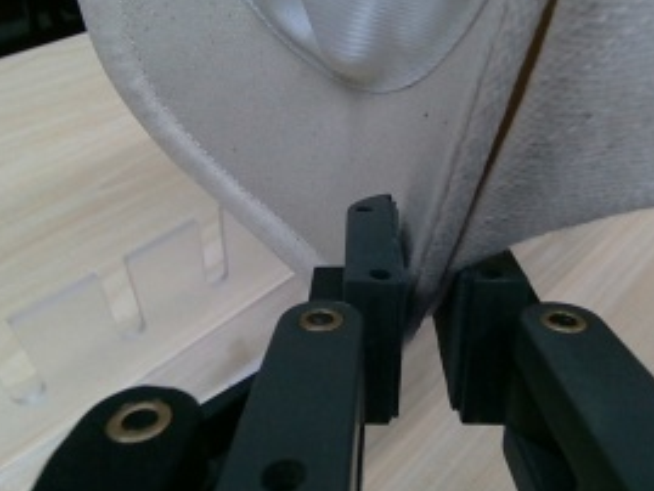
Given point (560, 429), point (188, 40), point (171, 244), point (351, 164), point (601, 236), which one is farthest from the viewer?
point (601, 236)

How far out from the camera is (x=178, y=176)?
0.319 m

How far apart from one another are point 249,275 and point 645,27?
213mm

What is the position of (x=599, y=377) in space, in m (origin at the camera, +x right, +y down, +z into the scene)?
(0.033, 0.016, 0.061)

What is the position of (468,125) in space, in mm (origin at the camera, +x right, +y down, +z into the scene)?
(20, -17, 74)

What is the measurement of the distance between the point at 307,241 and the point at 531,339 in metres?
0.088

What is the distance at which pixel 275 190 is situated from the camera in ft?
0.520

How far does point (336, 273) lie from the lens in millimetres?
97

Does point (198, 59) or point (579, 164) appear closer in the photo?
point (579, 164)

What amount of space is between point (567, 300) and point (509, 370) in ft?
0.656

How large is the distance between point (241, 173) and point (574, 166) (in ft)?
0.365

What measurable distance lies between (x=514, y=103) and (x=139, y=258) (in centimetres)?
15.3

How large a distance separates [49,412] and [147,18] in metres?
0.150

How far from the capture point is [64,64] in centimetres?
39.5

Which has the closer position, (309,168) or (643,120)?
(643,120)

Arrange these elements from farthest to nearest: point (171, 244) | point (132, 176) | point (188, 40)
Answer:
point (132, 176), point (171, 244), point (188, 40)

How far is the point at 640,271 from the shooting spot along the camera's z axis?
0.271 m

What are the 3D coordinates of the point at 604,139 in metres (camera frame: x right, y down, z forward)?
(0.040, -0.015, 0.071)

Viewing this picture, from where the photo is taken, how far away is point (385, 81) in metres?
0.120

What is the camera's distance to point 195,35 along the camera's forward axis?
0.516ft

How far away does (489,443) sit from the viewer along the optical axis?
212 millimetres

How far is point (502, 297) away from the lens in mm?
81
